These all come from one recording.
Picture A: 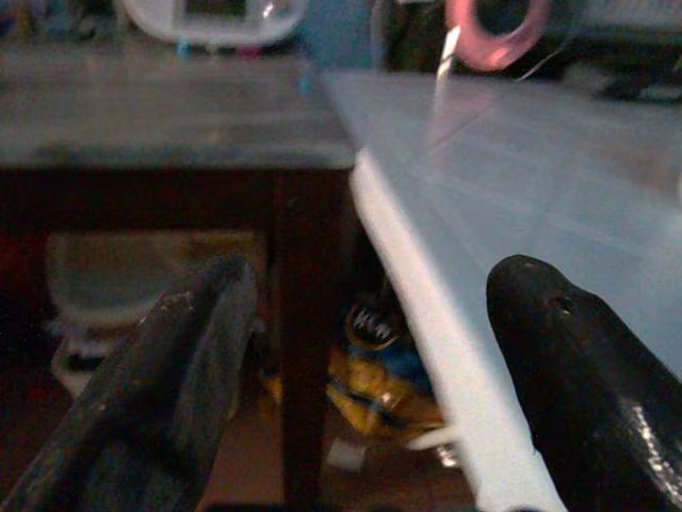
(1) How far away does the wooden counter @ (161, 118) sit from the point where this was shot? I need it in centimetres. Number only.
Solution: 40.4
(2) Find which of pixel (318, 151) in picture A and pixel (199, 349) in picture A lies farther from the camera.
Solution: pixel (318, 151) in picture A
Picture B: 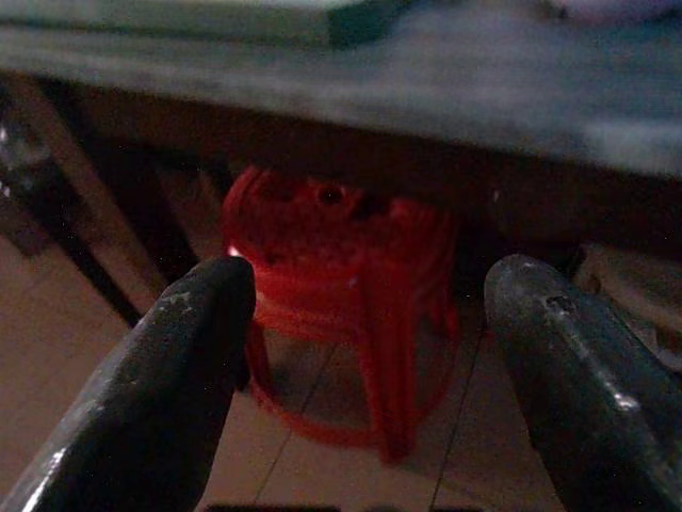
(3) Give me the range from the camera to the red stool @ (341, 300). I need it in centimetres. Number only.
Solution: 49.0
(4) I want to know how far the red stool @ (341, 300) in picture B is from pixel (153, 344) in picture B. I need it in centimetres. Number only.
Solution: 42.7
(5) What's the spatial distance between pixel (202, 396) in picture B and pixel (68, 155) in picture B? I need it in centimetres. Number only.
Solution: 48.5
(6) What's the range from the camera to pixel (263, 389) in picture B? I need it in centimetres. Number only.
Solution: 80.5
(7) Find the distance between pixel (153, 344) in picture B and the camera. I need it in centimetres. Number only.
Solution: 6.5
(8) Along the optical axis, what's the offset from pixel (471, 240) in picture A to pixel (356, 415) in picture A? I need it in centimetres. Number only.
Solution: 58.7
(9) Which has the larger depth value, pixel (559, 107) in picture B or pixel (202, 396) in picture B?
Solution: pixel (559, 107) in picture B
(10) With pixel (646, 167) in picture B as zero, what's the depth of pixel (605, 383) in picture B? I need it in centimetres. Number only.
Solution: -13.2
